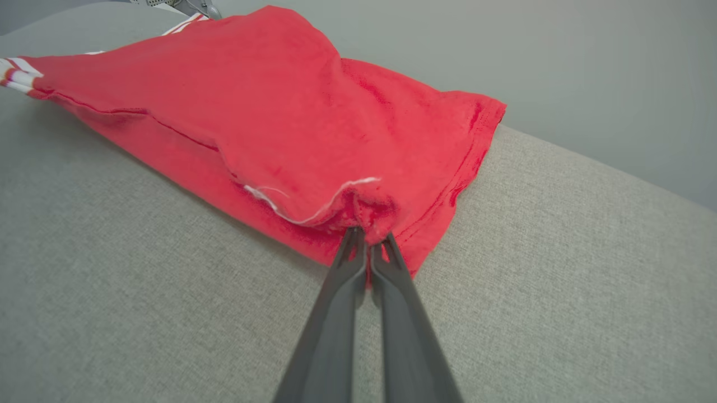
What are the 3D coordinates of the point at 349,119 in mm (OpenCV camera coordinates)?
(-6, -71, 244)

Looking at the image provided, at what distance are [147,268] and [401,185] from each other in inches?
7.14

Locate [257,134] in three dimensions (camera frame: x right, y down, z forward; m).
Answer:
(-0.083, -0.056, 0.232)

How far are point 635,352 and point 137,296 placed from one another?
320 millimetres

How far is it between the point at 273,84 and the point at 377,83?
10.4 centimetres

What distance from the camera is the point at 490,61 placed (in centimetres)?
42.6

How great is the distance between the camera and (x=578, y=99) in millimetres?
395

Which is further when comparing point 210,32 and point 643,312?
point 210,32

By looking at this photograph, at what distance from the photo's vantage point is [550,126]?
443 millimetres

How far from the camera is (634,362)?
0.162m

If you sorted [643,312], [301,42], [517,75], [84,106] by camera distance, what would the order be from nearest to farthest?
1. [643,312]
2. [84,106]
3. [301,42]
4. [517,75]

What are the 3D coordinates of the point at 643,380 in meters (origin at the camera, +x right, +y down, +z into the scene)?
(0.176, 0.111, 0.156)

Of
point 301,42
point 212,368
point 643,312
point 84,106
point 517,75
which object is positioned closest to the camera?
point 212,368

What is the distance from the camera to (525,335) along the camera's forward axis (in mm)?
167

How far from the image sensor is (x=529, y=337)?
0.167 meters

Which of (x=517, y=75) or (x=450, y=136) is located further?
(x=517, y=75)

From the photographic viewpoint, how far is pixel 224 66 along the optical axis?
0.933ft

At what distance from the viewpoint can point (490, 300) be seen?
178mm

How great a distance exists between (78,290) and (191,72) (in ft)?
0.704

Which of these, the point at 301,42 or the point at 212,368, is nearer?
the point at 212,368

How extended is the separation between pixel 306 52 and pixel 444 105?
0.168 m

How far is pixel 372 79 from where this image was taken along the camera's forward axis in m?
0.275

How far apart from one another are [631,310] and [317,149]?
25.4 centimetres
